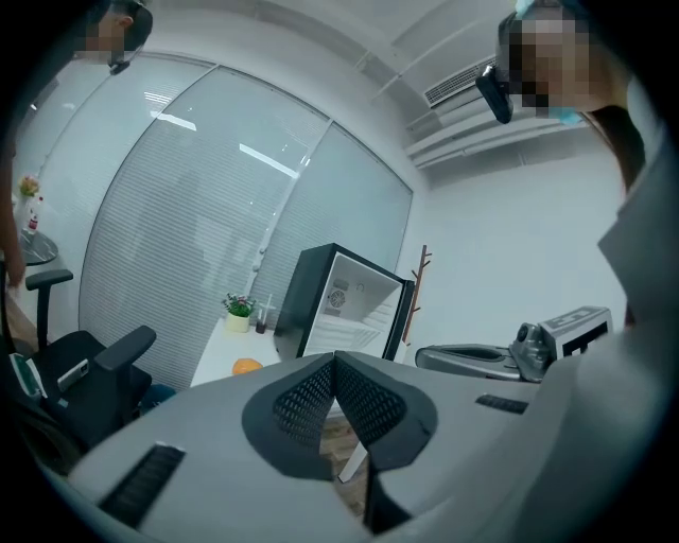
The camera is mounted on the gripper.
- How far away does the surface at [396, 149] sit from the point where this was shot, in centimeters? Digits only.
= 140.1
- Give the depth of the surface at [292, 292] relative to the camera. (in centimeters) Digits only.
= 68.4
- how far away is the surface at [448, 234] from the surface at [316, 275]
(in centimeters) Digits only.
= 146.4
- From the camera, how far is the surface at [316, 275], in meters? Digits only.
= 0.532
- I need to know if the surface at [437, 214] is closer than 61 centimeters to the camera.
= no
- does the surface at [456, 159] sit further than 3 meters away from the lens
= no
